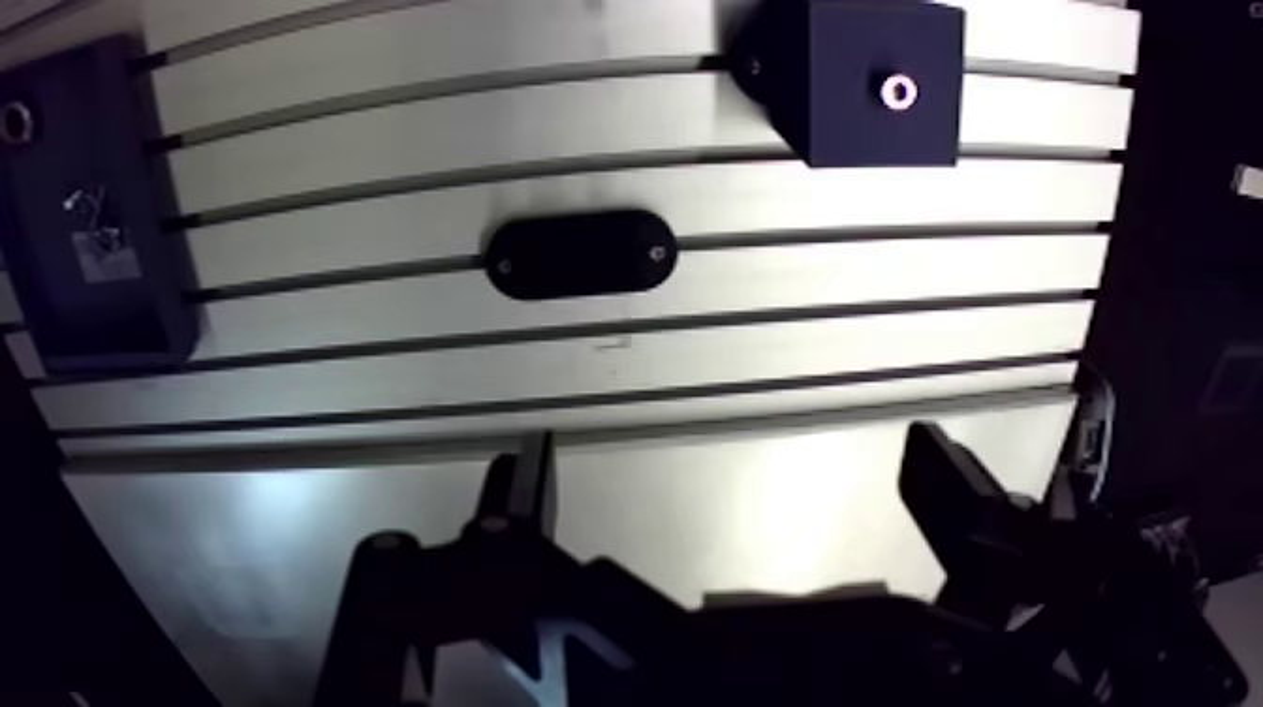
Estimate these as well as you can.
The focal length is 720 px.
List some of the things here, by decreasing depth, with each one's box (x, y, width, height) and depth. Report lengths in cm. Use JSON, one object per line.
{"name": "black oval plate", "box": [483, 211, 195, 90], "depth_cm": 38.4}
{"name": "black box", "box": [0, 38, 197, 336], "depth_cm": 38.2}
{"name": "black box", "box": [727, 0, 237, 167], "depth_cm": 27.8}
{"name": "metal ring", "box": [880, 73, 39, 38], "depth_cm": 27.7}

